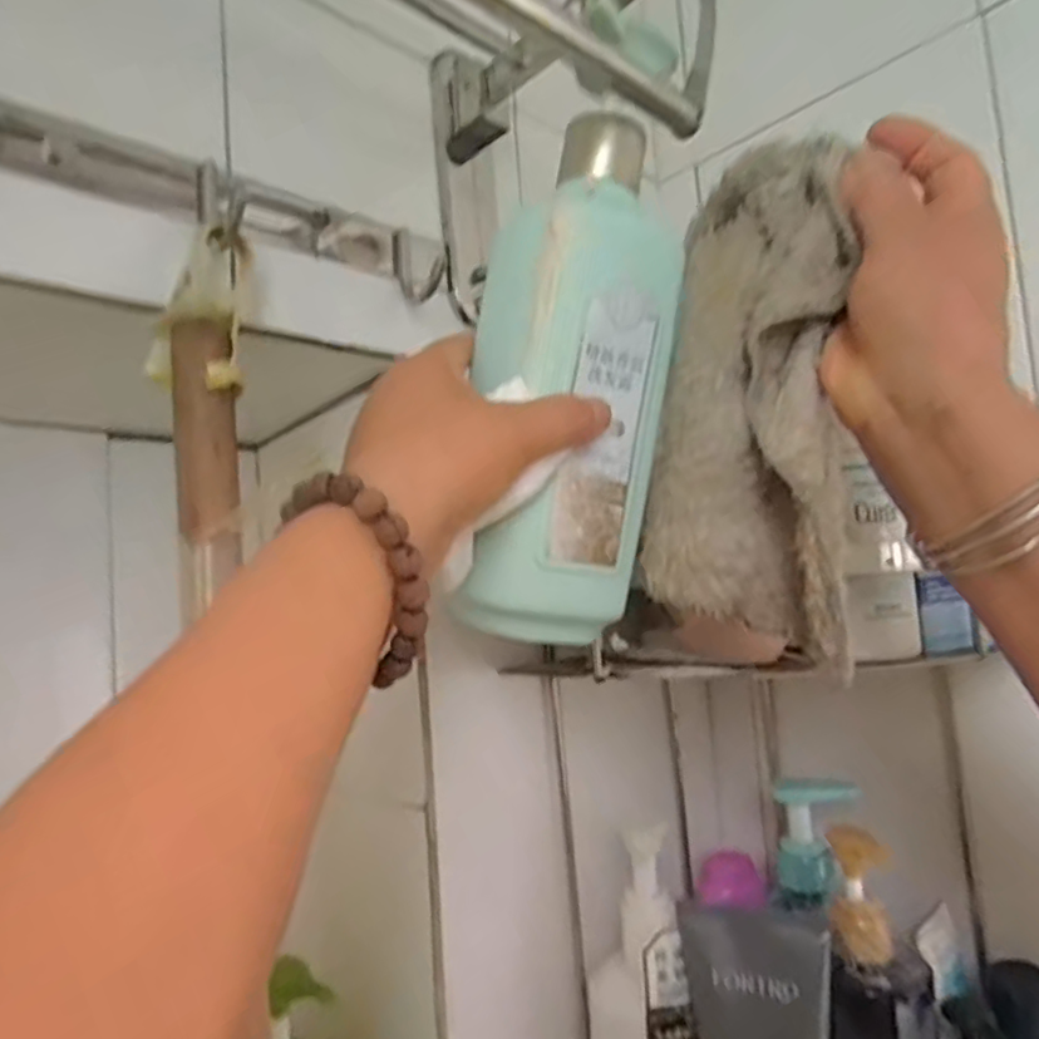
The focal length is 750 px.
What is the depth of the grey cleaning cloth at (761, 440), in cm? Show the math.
Edge pixels: (751, 149), (740, 661)
True span ≈ 21.0 cm
Apparent span = √((751 - 740)² + (661 - 149)²) = 512 px
Depth = focal length × true span / apparent span = 750 × 21.0 / 512 = 30.8 cm
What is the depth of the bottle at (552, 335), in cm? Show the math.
Edge pixels: (609, 110), (528, 641)
True span ≈ 23.3 cm
Apparent span = √((609 - 528)² + (641 - 110)²) = 537 px
Depth = focal length × true span / apparent span = 750 × 23.3 / 537 = 32.5 cm
